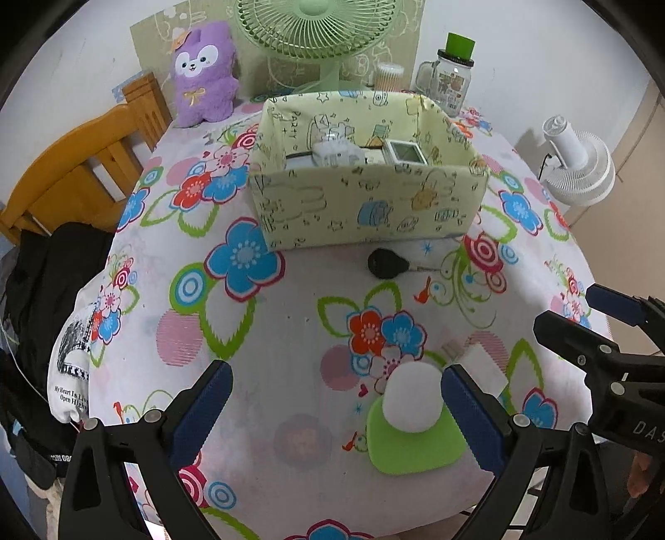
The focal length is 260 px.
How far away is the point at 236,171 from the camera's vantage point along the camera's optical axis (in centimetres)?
29.9

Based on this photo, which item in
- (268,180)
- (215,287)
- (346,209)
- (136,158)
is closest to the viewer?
(268,180)

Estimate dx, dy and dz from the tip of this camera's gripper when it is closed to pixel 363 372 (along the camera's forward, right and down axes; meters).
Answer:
(0.069, 0.023, 0.033)

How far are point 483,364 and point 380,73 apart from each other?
523 millimetres

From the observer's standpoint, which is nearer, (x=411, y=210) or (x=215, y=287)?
(x=411, y=210)

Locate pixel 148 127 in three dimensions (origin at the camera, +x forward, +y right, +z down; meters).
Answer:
(0.361, -0.412, -0.359)

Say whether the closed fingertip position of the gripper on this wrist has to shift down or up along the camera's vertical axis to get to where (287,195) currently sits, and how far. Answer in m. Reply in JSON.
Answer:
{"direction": "up", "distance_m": 0.103}

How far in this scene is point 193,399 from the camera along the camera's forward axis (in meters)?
0.076

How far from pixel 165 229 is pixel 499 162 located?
0.521m

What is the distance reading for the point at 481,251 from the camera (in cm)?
25.2

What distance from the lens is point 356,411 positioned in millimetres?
186

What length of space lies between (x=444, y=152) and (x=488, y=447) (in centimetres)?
26.3

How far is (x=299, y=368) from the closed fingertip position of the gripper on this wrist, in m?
0.081

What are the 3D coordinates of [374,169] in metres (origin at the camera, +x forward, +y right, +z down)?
(0.160, 0.027, -0.083)

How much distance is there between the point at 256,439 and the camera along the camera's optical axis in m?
0.174

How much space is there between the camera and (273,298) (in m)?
0.225

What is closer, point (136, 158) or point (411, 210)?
point (411, 210)

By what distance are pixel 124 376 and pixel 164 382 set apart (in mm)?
59

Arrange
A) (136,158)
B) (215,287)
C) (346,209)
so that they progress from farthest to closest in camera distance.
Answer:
(136,158) > (215,287) > (346,209)

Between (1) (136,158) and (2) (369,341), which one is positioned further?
(1) (136,158)

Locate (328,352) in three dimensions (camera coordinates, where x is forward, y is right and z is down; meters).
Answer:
(0.206, -0.005, 0.051)

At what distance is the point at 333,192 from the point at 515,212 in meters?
0.279

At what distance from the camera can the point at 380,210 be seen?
200mm

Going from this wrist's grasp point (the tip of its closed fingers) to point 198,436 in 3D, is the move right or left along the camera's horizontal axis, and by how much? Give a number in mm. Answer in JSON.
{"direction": "left", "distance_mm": 49}

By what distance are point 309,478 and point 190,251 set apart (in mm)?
249

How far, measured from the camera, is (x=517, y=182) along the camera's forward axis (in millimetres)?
315

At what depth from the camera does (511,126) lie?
529mm
